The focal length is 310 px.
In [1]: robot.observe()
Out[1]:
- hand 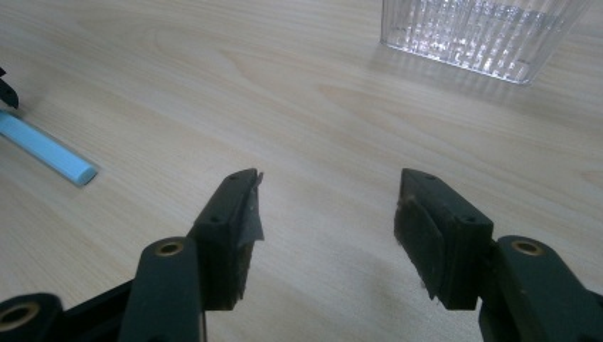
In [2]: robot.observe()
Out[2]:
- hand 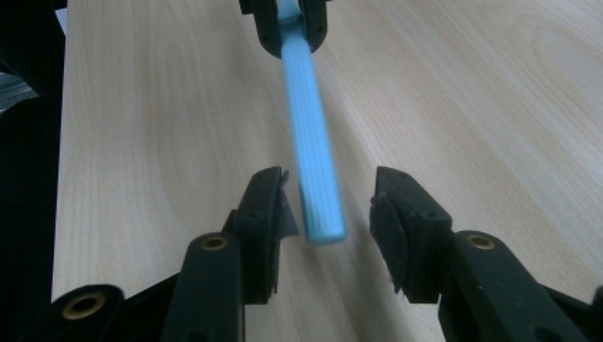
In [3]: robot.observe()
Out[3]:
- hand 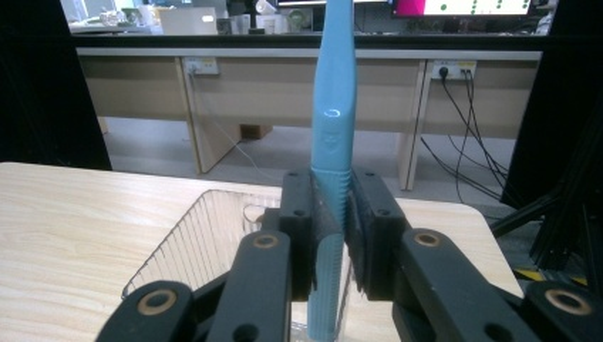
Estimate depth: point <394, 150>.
That's 2122 millimetres.

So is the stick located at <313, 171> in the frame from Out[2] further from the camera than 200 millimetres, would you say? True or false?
false

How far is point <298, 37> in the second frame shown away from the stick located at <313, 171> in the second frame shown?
Around 66 millimetres.

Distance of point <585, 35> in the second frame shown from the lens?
Looks like 160 millimetres.

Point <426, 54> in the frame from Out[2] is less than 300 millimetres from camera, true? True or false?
true

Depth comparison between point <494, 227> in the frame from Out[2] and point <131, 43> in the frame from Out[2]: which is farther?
It's point <131, 43> in the frame from Out[2].

